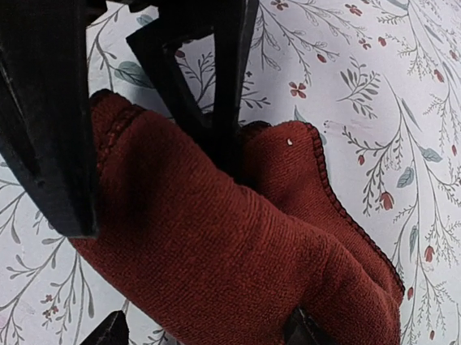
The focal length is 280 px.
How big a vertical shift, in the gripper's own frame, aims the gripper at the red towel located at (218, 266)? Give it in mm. Estimate: 35 millimetres up.
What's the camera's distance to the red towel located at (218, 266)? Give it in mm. The camera is 74 millimetres from the red towel located at (218, 266).
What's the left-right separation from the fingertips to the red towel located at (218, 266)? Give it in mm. That's 3 millimetres right.
